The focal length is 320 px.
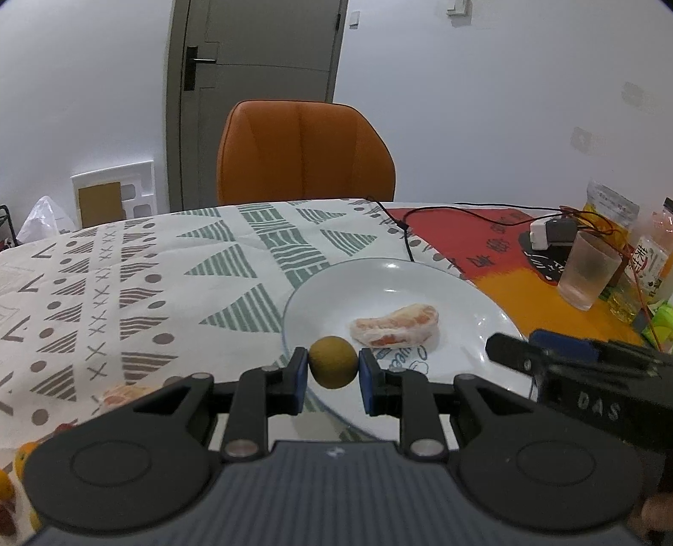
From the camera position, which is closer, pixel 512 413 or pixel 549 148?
pixel 512 413

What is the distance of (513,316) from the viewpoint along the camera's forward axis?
34.1cm

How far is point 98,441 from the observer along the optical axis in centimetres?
4.8

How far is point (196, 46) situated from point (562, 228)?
5.251ft

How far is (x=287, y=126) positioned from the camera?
70.6 cm

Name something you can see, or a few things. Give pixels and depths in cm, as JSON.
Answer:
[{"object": "patterned tablecloth", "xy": [138, 290], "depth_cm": 27.6}, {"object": "small round olive-brown fruit", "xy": [333, 368], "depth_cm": 13.9}, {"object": "white plate", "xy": [457, 290], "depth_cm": 30.2}]

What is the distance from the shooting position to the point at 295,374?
0.350ft

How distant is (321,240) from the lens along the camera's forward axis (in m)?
0.409

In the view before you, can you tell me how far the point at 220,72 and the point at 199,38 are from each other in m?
0.223

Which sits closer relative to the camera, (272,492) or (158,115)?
(272,492)

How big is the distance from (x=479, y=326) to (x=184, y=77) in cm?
158.6

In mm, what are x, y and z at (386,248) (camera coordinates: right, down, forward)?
(66, -33, 418)

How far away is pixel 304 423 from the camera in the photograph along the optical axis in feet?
0.645

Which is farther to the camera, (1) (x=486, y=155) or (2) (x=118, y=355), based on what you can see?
(1) (x=486, y=155)

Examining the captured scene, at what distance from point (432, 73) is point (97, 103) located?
1.482 m

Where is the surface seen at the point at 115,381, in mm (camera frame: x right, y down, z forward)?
(-169, 82, 188)

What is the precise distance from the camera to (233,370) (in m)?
0.223

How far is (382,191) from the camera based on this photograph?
82.0 centimetres
